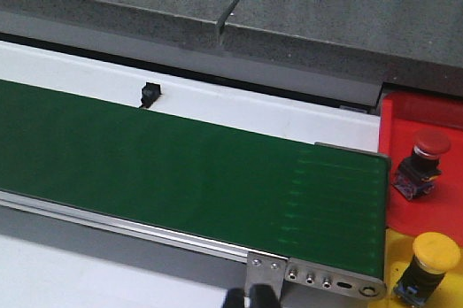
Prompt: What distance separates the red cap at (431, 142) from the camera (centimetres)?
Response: 44.9 cm, roughly.

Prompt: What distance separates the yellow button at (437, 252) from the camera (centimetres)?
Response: 35.5 cm, roughly.

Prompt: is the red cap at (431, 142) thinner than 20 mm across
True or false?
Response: False.

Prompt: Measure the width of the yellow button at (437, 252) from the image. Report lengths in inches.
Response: Around 1.4 in across.

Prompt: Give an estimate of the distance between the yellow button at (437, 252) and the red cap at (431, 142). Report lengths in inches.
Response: My estimate is 5.6 in.

